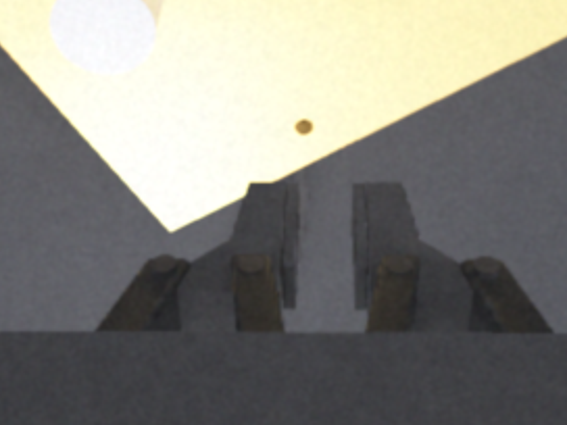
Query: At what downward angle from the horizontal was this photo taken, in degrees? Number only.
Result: 51
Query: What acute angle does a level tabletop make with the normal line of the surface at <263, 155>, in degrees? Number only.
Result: 90
